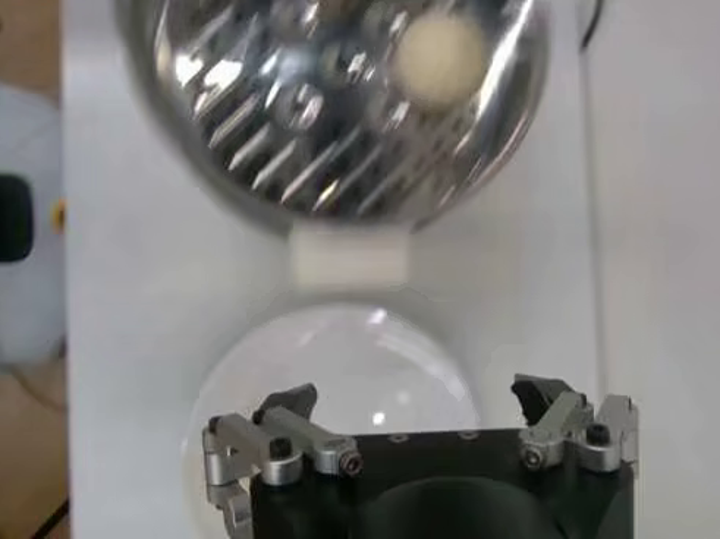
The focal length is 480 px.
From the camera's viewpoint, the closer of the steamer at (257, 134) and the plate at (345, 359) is the steamer.
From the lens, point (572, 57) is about fifty-nine centimetres away.
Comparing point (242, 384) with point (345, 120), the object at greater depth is point (242, 384).
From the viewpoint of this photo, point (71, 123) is fifty-one centimetres away.
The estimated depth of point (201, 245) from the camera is fifty-two centimetres.
